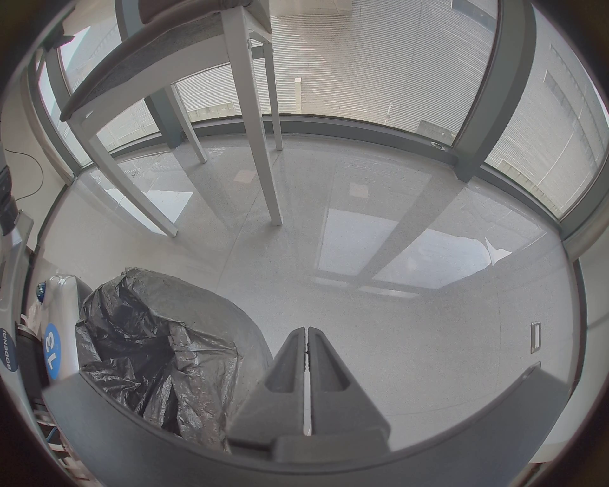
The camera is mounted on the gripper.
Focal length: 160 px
depth from camera for the point at 243,240
Round it.
39 cm.
Does the point at 212,186 sit beyond the 40 cm mark from the camera?
Yes.
the point at 405,115 or the point at 445,214 nearer to camera
The point at 445,214.
Depth estimate for the point at 346,259, please. Round it.
36 cm.
How far into the scene is the point at 419,194, counting from the camera? Round it.
45 cm.
How far is the point at 193,220 from where the picture was taken? Round it.
43 cm.
The point at 243,240 to the point at 193,220, how far? Round it.
20 cm.
